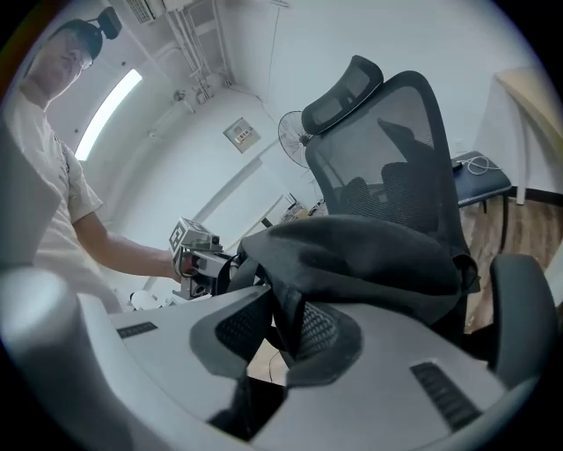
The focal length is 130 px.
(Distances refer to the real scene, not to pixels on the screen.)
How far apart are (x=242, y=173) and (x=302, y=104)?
1.455 meters

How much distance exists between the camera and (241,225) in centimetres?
241.1

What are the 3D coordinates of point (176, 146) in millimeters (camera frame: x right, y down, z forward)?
(-1929, -1387, 1846)

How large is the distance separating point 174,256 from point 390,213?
0.550m

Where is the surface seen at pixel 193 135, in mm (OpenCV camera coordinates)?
(-1588, -1575, 1878)

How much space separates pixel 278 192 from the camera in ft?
8.001

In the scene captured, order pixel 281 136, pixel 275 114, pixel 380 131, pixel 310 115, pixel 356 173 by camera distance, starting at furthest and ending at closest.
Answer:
pixel 275 114 → pixel 281 136 → pixel 310 115 → pixel 356 173 → pixel 380 131

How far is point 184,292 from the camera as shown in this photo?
0.212m

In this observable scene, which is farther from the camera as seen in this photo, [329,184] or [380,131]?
[329,184]

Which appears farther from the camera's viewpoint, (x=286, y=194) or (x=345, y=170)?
(x=286, y=194)

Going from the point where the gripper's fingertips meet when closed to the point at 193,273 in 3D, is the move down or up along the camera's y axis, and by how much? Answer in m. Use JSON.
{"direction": "down", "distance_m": 0.046}

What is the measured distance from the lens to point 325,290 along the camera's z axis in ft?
0.262

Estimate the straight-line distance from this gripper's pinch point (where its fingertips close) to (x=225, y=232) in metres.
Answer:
2.501

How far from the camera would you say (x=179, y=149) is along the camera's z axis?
6.145 ft

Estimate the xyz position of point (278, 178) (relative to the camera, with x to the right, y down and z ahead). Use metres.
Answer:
(-0.072, -0.820, 2.385)

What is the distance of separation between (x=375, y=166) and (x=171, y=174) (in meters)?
2.889

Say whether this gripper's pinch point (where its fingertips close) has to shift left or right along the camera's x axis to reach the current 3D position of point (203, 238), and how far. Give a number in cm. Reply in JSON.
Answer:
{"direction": "left", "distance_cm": 16.3}

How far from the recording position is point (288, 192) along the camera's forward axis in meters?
2.443

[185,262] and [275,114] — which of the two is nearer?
[185,262]

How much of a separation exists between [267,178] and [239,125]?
1110mm

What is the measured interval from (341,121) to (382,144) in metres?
0.181

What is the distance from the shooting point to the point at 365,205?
15.79 inches

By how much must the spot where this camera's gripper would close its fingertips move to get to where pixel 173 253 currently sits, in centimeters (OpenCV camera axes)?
(-20.7, 0.7, 11.0)

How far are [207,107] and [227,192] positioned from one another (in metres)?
1.720

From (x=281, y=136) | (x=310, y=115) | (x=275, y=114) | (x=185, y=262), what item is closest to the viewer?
(x=185, y=262)

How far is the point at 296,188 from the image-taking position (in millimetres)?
2453

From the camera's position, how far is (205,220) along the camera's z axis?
2255 mm
